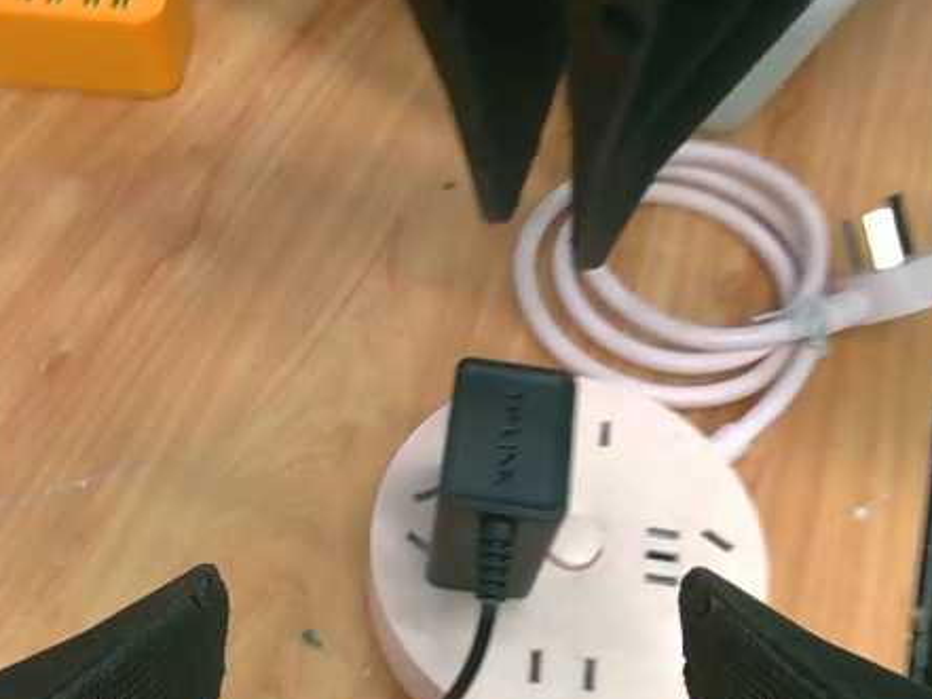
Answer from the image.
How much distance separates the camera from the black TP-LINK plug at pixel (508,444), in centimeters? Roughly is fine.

~18 cm

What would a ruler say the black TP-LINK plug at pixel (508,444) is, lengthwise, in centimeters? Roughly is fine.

~5 cm

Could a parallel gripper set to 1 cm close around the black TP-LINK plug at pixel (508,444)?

No

